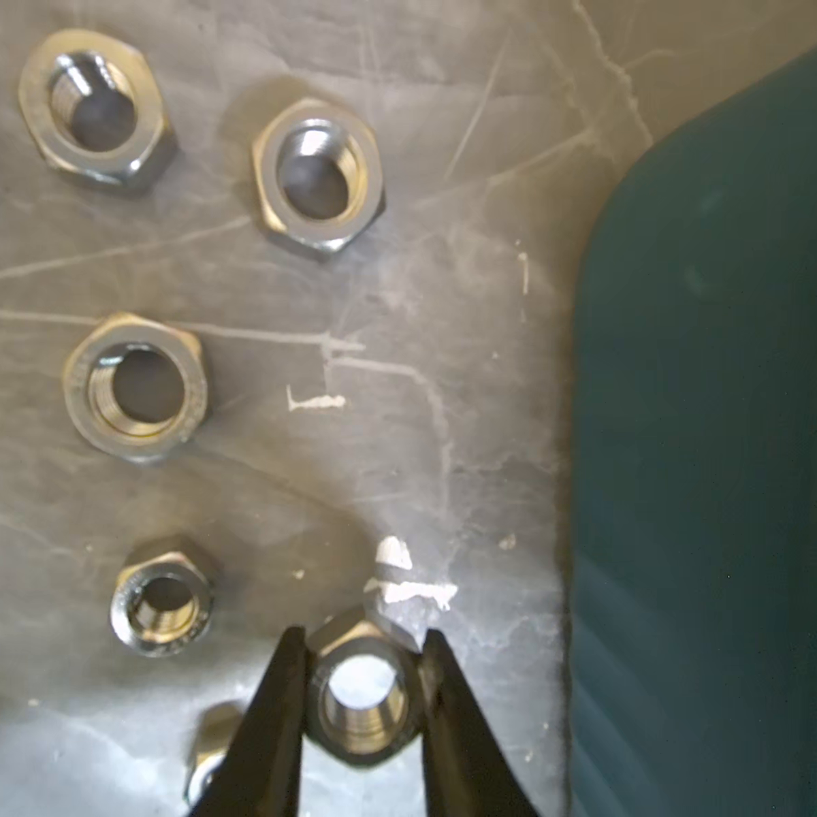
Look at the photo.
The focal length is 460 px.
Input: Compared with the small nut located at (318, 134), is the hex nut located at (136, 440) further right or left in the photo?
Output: left
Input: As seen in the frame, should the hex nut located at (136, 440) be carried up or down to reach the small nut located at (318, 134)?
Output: up
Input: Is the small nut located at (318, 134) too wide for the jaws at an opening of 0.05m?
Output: no
